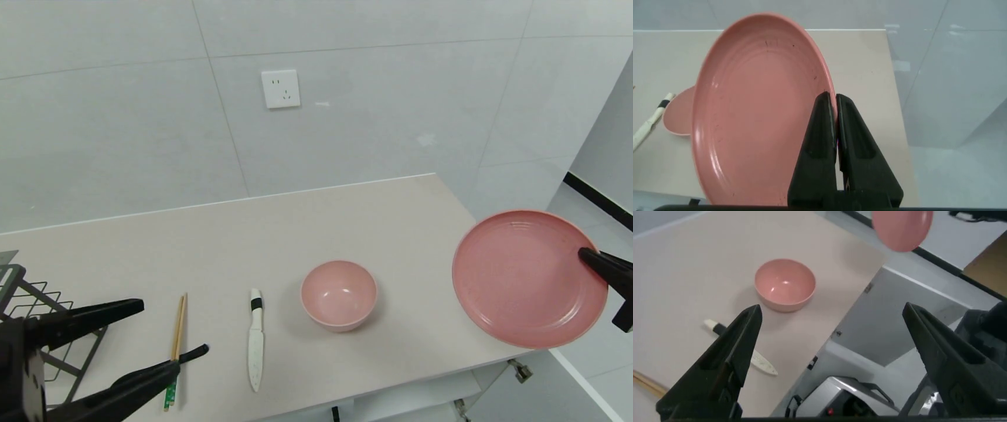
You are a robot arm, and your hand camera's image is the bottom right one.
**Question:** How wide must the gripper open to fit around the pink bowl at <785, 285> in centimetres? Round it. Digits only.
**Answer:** 14

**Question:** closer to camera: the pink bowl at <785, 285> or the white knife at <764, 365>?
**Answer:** white knife

